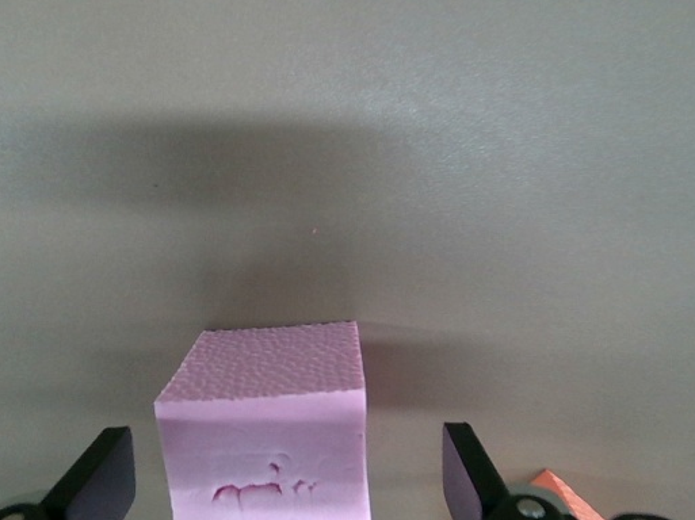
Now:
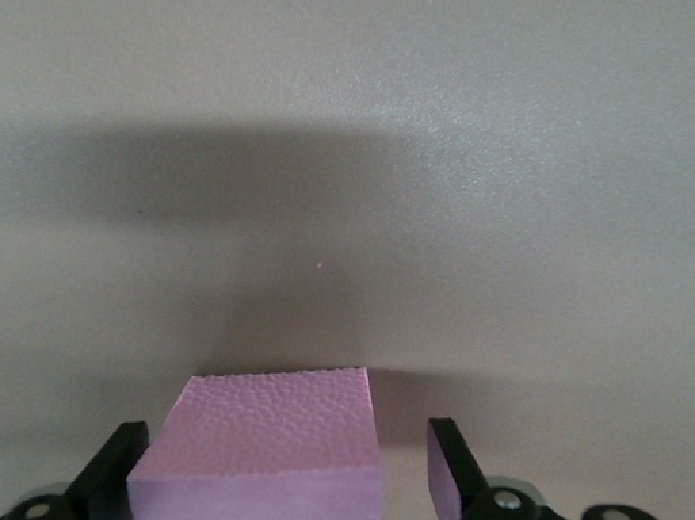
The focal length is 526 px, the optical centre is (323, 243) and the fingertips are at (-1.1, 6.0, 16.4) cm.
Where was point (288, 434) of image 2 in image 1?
[288, 370]
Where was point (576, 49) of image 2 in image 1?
[538, 39]
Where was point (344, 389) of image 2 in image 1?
[336, 337]
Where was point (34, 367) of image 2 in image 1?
[56, 334]
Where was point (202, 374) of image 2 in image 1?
[212, 329]
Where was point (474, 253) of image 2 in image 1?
[450, 220]
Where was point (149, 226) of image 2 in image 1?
[163, 200]
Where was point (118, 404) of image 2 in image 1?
[133, 363]
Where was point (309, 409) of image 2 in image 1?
[306, 352]
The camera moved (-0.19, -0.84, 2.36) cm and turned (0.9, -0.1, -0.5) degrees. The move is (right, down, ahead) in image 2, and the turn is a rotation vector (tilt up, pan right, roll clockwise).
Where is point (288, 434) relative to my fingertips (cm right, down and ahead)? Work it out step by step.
Match in image 1: (288, 370)
Lens distortion: small
Without the rotation = (288, 370) rotated by (-0.9, 0.1, 0.5) degrees = (288, 378)
Disparity in y = 378 - 434 = -56 px
Pixels from centre = 378 - 243 = 135 px
Depth = (focal length × move down - pixels from centre × move ahead) / disparity = (526 × (-0.84) - 135 × 2.36) / (-56) = (-441.84 - 318.6) / (-56) = -760.44 / (-56) = 13.6 cm
Right of the camera = (x - centre x) × depth / focal length = (288 - 323) × 13.6 / 526 = -0.9 cm
Down from the camera = (y - centre y) × depth / focal length = (434 - 243) × 13.6 / 526 = 4.9 cm
Offset = (right, down, depth) - fingertips = (-0.9, 4.9, 13.6) - (-1.1, 6.0, 16.4) = (0.2, -1.1, -2.8) cm
Is that point where the fingertips would close? maybe
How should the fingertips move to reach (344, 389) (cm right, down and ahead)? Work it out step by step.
Match in image 1: (336, 337)
Lens distortion: small
Without the rotation = (336, 337) rotated by (-0.9, 0.1, 0.5) degrees = (336, 346)
Disparity in y = 346 - 389 = -43 px
Pixels from centre = 346 - 243 = 103 px
Depth = (focal length × move down - pixels from centre × move ahead) / disparity = (526 × (-0.84) - 103 × 2.36) / (-43) = (-441.84 - 243.08) / (-43) = -684.92 / (-43) = 15.9 cm
Right of the camera = (x - centre x) × depth / focal length = (344 - 323) × 15.9 / 526 = 0.6 cm
Down from the camera = (y - centre y) × depth / focal length = (389 - 243) × 15.9 / 526 = 4.4 cm
Offset = (right, down, depth) - fingertips = (0.6, 4.4, 15.9) - (-1.1, 6.0, 16.4) = (1.7, -1.6, -0.5) cm
Is that point where the fingertips would close? maybe
